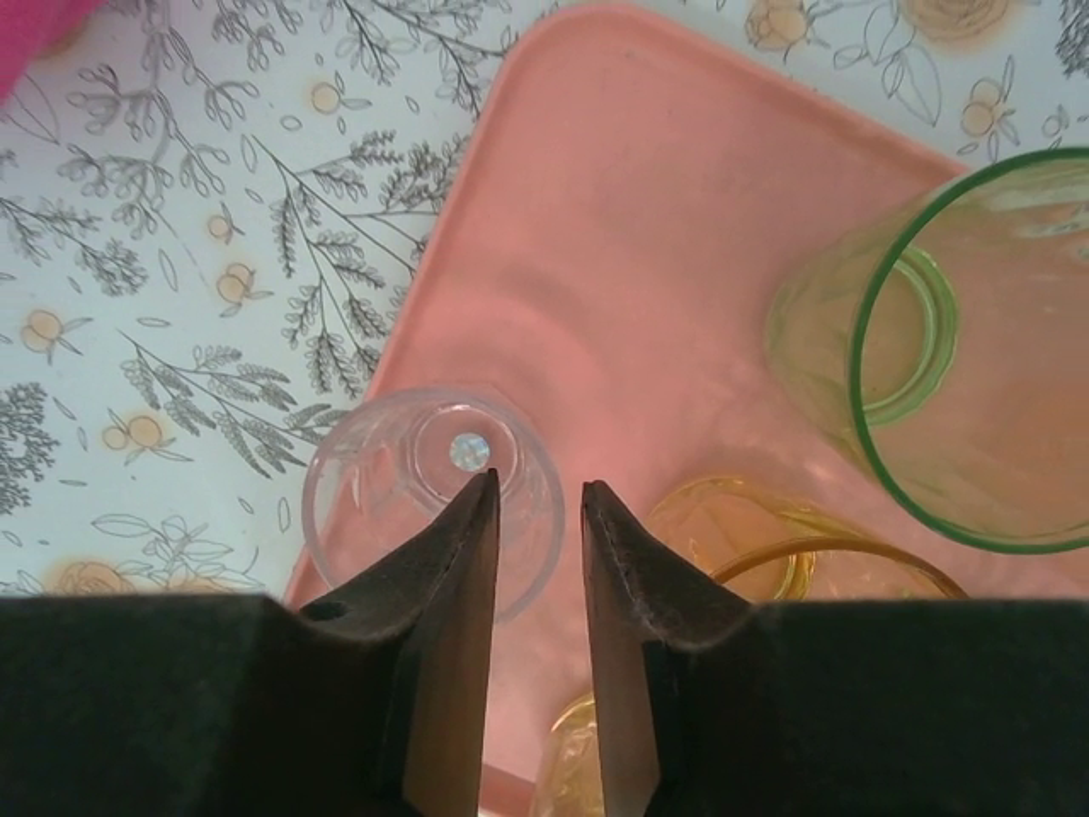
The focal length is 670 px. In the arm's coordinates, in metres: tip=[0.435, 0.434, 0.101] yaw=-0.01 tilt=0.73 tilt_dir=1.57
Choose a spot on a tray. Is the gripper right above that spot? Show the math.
Tray: at (681, 256)
Going straight down, the gripper lands at: (546, 428)
Error right in the picture ≈ 0.044 m
Error up in the picture ≈ 0.057 m
Picture right, in the arm's axes = (cos(yaw), sin(yaw)) = (cos(-0.01), sin(-0.01)) = (1.000, -0.010)
Picture up, in the arm's axes = (-sin(yaw), cos(yaw)) = (0.010, 1.000)
Move = error right × picture right + error up × picture up = 0.044 × (1.000, -0.010) + 0.057 × (0.010, 1.000) = (0.045, 0.057) m
Target = tip + move = (0.435, 0.434) + (0.045, 0.057) = (0.480, 0.491) m
Length of the move = √(0.045² + 0.057²) = 0.073 m
Lined up (within 0.02 m)? 0.073 ≥ 0.02, so no
